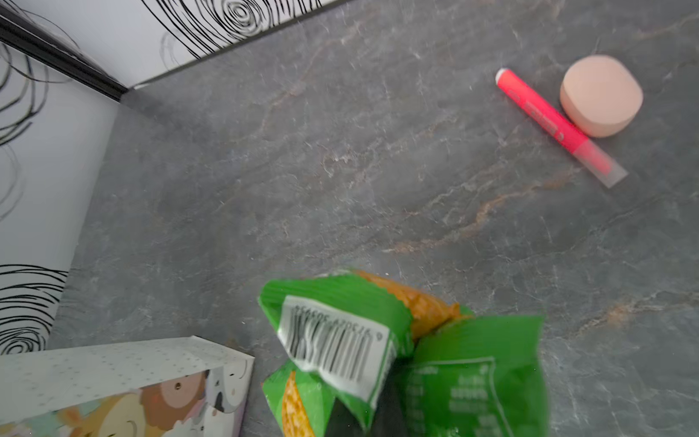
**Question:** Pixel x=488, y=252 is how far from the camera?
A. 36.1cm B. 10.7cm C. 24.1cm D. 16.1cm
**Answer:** C

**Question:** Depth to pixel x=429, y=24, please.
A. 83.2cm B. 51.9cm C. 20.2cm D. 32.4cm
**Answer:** D

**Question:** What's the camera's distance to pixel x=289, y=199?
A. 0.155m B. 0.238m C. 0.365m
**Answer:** C

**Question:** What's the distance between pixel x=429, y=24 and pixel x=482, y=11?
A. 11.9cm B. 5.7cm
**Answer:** B

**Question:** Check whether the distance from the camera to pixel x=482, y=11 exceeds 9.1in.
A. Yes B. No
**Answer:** A

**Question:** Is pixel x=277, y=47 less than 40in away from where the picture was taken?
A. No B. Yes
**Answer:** B

